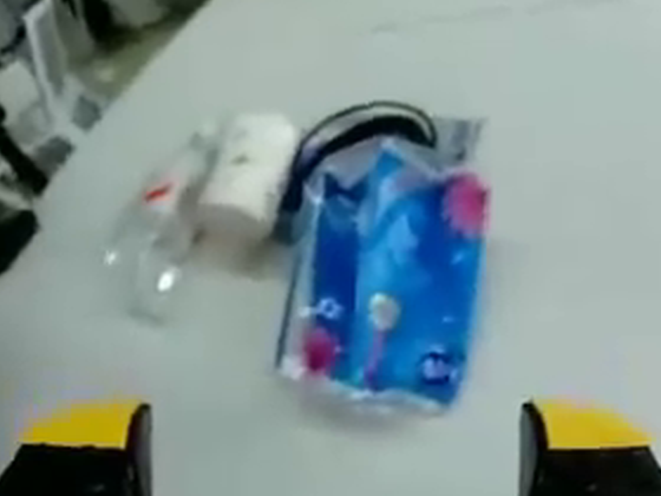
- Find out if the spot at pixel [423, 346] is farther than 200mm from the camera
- Yes.
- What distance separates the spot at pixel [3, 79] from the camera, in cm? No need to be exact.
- Around 176cm.
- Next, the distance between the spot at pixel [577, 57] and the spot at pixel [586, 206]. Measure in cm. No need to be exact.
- Around 17cm.
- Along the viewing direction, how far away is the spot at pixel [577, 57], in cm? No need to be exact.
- Around 36cm.
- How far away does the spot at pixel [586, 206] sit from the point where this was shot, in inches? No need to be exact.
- Around 11in.
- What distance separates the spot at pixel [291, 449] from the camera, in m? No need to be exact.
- Around 0.26m.
